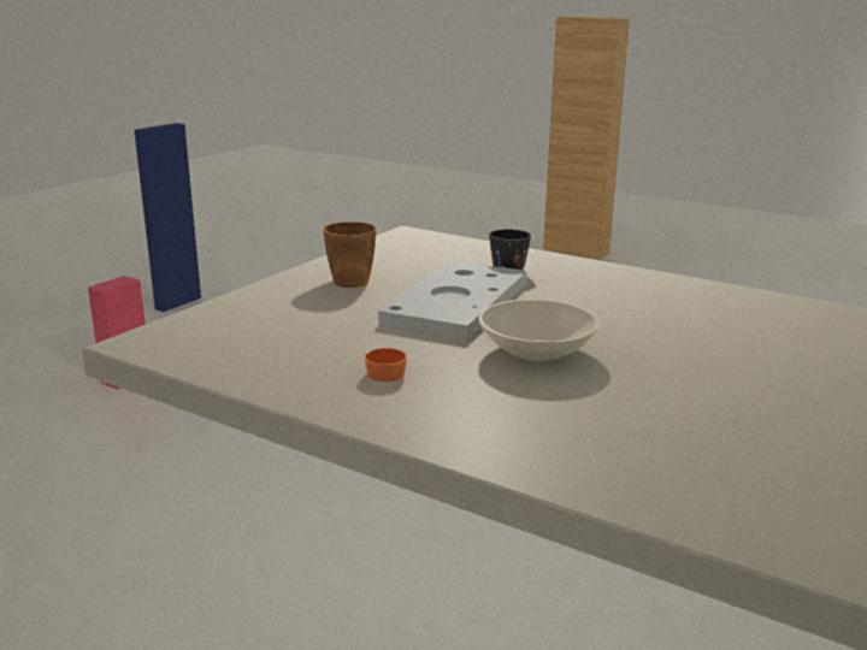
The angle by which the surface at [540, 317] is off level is 47 degrees.
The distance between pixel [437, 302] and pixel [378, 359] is 13.7 cm.
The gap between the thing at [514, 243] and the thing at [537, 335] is 15.9 cm.
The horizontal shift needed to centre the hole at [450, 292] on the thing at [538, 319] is 14.5 cm.
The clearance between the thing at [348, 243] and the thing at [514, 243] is 13.4 cm.
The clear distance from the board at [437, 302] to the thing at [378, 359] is 8.3 cm.
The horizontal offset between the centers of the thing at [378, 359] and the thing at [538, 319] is 14.8 cm.
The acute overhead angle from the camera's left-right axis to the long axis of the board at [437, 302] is 67 degrees.
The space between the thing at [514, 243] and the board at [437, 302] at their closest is 1.0 cm.
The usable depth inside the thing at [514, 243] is 4.2 cm.
